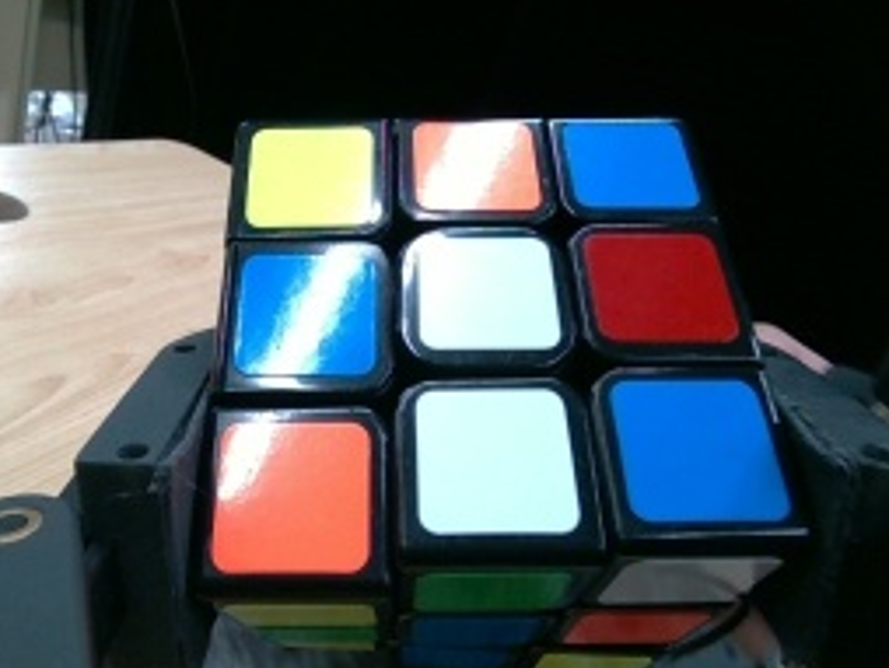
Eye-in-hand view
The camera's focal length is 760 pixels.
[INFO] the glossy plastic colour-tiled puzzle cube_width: 6.1 cm
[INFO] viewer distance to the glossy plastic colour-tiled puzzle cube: 7.6 cm
